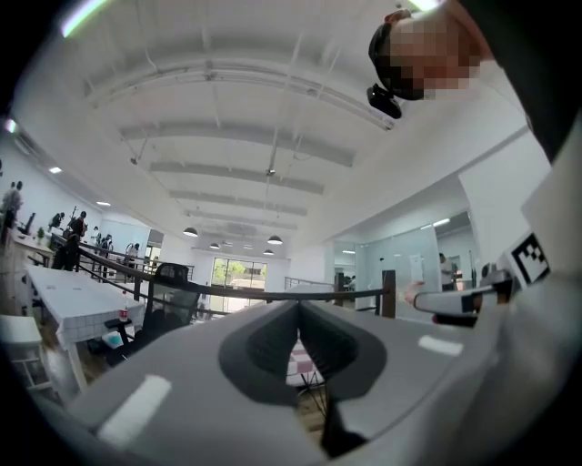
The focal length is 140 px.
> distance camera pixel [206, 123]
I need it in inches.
about 76.1 in
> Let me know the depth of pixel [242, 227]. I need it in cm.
about 637.2 cm
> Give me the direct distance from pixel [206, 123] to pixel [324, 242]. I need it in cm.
about 422.0 cm
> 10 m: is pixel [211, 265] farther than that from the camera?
no
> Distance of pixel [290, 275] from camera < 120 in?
no
